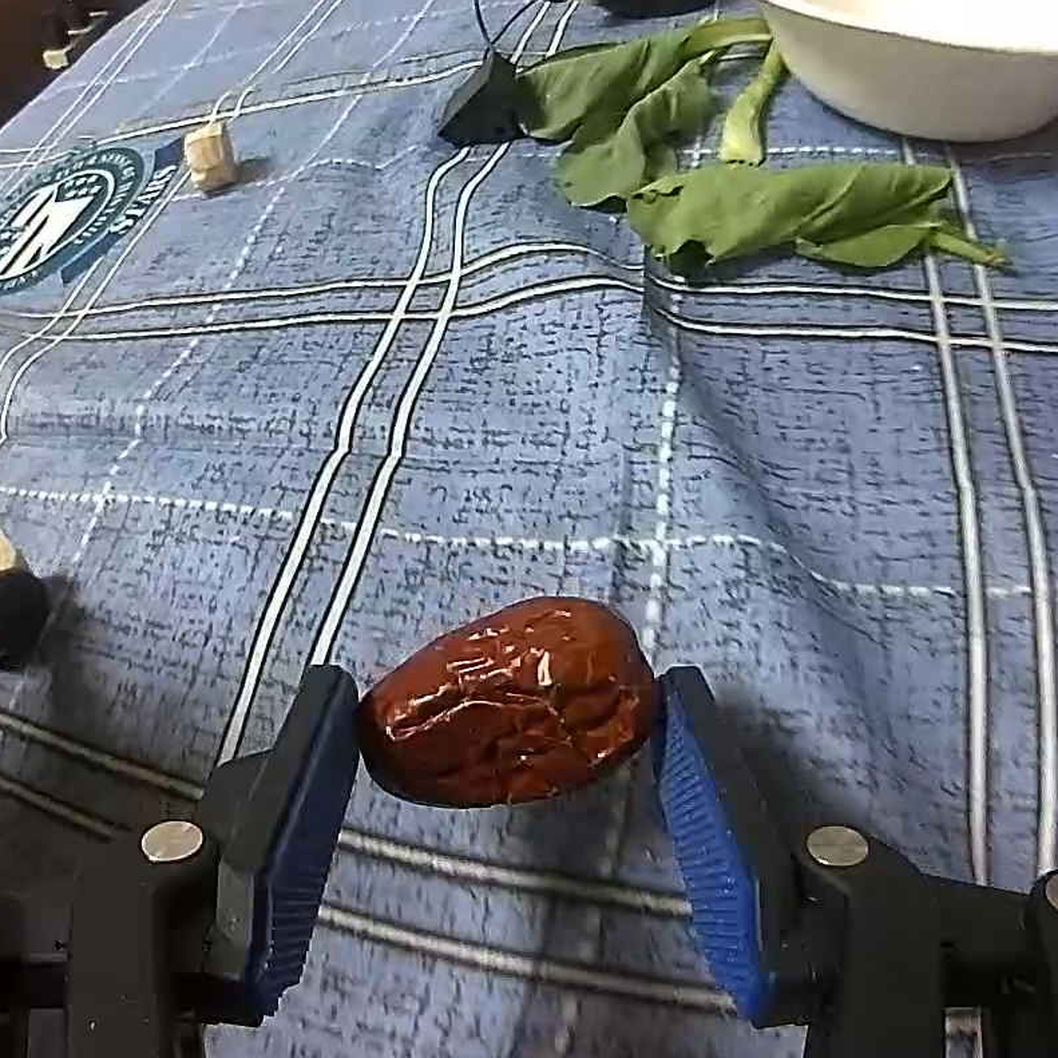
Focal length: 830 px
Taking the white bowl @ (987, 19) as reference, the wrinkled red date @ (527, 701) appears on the left side in the photo.
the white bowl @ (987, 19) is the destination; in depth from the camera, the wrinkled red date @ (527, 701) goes farther
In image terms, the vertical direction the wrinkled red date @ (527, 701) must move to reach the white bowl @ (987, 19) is up.
